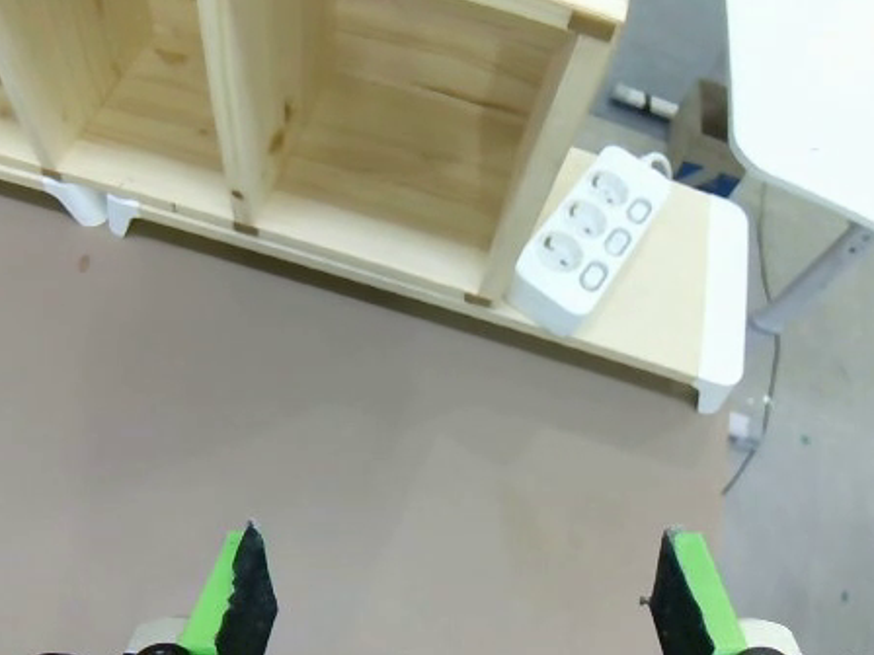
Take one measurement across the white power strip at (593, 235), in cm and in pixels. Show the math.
Physical size ≈ 7.0 cm
Edge pixels: (557, 209), (626, 259)
Size in the image = √((626 - 557)² + (259 - 209)²) = 85 px
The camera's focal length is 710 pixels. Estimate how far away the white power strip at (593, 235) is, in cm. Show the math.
Distance from the camera = focal length × physical size / size in the image = 710 × 7.0 / 85 = 58.5 cm
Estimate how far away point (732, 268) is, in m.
0.607
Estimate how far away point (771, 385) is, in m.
1.712
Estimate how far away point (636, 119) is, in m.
2.110
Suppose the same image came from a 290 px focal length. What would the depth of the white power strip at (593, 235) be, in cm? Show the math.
Distance from the camera = focal length × physical size / size in the image = 290 × 7.0 / 85 = 23.9 cm
